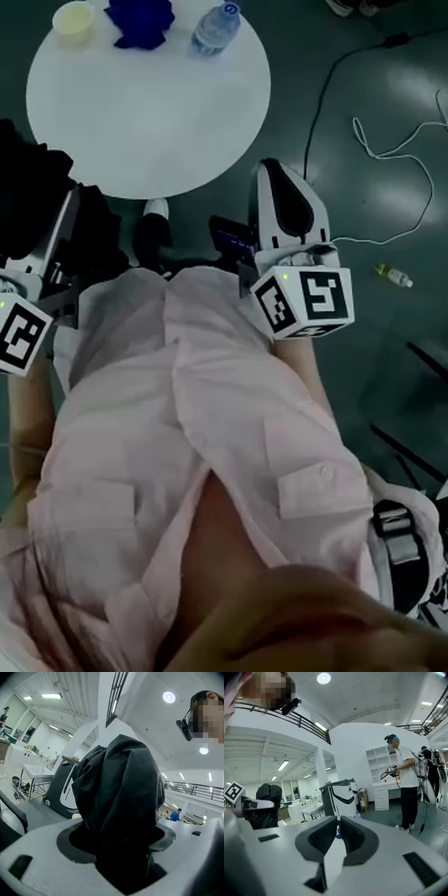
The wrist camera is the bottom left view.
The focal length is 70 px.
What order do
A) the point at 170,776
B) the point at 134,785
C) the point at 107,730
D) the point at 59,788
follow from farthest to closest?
the point at 170,776, the point at 107,730, the point at 59,788, the point at 134,785

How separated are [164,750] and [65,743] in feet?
27.985

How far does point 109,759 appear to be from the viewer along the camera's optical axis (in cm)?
8.1

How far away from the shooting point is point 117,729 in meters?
2.432

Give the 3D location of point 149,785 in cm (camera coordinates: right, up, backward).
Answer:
(4.3, -0.1, -6.9)

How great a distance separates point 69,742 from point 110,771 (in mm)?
1972

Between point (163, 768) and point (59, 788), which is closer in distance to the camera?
point (59, 788)

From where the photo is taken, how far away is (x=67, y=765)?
1033 mm

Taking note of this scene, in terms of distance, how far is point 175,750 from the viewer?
380.5 centimetres

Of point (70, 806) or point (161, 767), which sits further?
point (161, 767)

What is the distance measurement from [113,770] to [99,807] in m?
0.048

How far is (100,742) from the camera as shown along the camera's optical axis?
7.936 feet

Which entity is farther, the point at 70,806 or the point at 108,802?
the point at 70,806

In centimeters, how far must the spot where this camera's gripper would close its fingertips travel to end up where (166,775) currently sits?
1009.5

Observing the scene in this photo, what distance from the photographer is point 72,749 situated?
4.720 ft

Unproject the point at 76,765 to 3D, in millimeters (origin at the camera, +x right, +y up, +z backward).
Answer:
(-620, 320, -1061)

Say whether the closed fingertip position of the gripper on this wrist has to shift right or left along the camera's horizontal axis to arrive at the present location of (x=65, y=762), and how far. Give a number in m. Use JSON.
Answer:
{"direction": "left", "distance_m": 0.849}

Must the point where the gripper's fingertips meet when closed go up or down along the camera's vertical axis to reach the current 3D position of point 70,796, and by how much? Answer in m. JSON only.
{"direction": "down", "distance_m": 0.170}

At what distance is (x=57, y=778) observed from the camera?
3.356 feet

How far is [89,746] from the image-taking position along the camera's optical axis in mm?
4636

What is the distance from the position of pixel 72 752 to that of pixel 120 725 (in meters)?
2.507

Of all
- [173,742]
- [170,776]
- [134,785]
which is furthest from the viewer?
[170,776]

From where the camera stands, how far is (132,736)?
2532 mm

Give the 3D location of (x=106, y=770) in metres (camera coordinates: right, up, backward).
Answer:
(-0.007, 0.016, -0.079)

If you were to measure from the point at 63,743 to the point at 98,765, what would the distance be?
20.634ft

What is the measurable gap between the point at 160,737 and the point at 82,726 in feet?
19.005

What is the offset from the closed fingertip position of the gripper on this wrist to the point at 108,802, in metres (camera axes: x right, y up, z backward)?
(-0.021, 0.032, 0.035)
